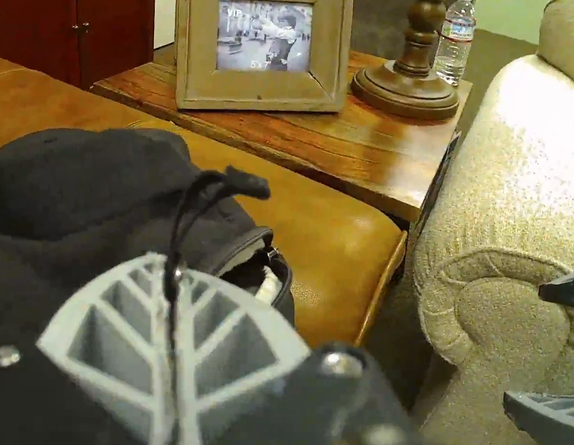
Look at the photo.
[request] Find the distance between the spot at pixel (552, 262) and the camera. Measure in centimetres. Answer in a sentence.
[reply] Seen from the camera, the spot at pixel (552, 262) lies at a depth of 53.3cm.
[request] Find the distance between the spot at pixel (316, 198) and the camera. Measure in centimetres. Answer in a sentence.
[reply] Seen from the camera, the spot at pixel (316, 198) lies at a depth of 51.5cm.
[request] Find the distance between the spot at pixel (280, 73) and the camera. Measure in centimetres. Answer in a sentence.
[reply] Seen from the camera, the spot at pixel (280, 73) lies at a depth of 78.0cm.
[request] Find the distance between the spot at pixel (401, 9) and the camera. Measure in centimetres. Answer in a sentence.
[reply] Seen from the camera, the spot at pixel (401, 9) lies at a depth of 175.3cm.
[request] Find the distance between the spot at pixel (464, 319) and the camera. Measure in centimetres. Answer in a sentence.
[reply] Seen from the camera, the spot at pixel (464, 319) lies at a depth of 62.4cm.
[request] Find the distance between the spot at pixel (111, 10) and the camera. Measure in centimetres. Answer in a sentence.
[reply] Seen from the camera, the spot at pixel (111, 10) lies at a depth of 162.0cm.
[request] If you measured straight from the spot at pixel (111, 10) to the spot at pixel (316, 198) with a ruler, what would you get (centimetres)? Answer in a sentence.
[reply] The spot at pixel (316, 198) lies at a distance from the spot at pixel (111, 10) of about 152.8cm.
